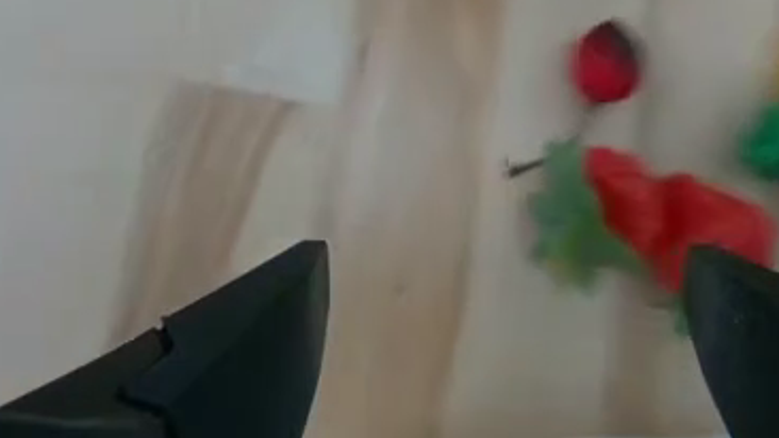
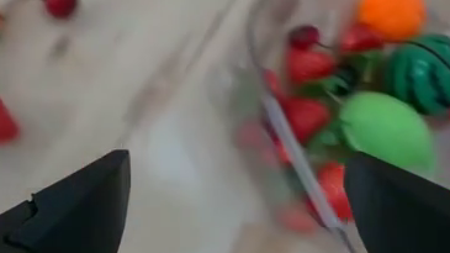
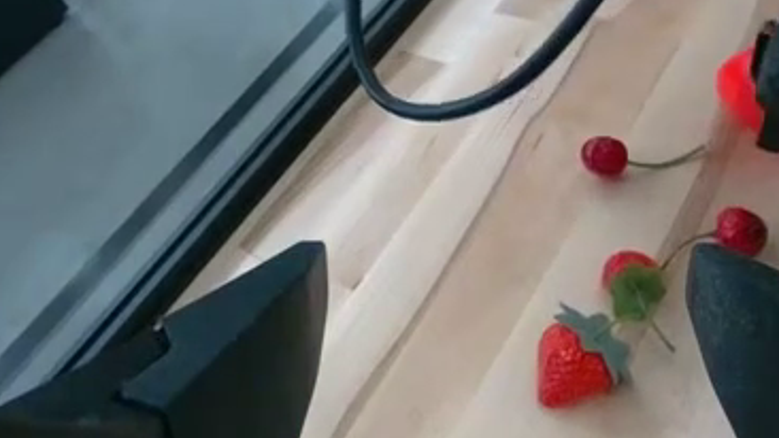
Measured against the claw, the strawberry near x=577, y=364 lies right.
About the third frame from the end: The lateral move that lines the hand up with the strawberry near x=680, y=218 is 5cm to the right.
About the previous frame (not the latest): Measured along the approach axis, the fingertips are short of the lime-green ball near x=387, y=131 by 15cm.
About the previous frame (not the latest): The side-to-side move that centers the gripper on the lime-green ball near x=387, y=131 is 12cm to the right.
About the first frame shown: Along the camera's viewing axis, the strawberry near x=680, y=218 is 18cm out.
